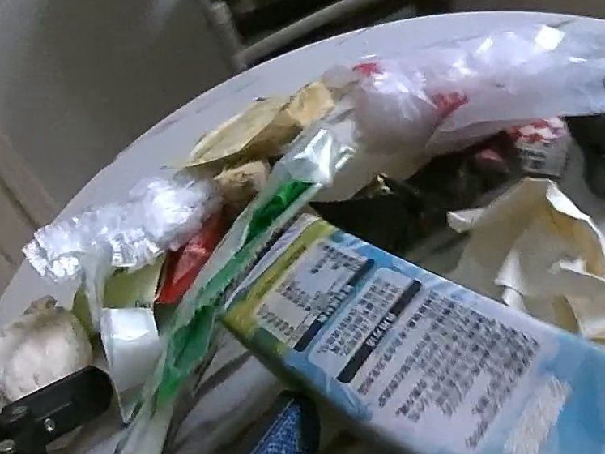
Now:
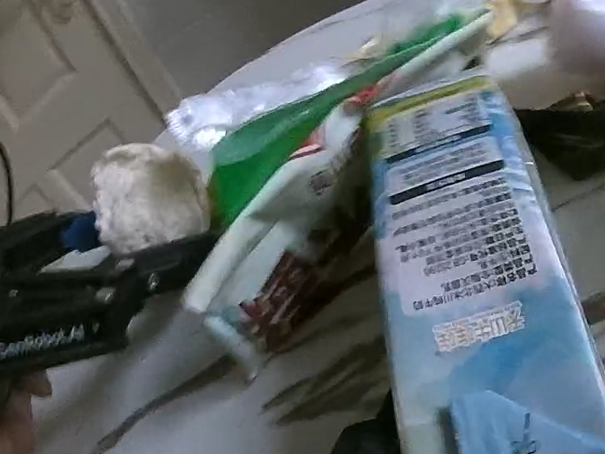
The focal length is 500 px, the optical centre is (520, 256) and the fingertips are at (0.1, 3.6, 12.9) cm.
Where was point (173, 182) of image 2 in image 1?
[52, 322]
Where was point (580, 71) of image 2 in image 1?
[383, 151]
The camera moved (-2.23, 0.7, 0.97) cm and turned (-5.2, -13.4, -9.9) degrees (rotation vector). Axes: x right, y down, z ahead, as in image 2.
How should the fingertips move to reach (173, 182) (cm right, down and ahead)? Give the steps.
Same point in image 1: (52, 322)
Lens distortion: too large to triangulate
Estimated depth ≈ 16.1 cm
Right of the camera ≈ -13.7 cm
Down from the camera ≈ -2.9 cm
Offset = (right, down, depth) - fingertips = (-13.7, -2.9, 16.1) - (0.1, 3.6, 12.9) = (-13.8, -6.5, 3.2) cm
Is that point where the fingertips would close? no
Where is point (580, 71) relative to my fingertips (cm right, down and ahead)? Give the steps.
Same point in image 1: (383, 151)
Lens distortion: too large to triangulate
Estimated depth ≈ 16.8 cm
Right of the camera ≈ 2.1 cm
Down from the camera ≈ -6.5 cm
Offset = (right, down, depth) - fingertips = (2.1, -6.5, 16.8) - (0.1, 3.6, 12.9) = (2.0, -10.1, 3.9) cm
Is that point where the fingertips would close? no
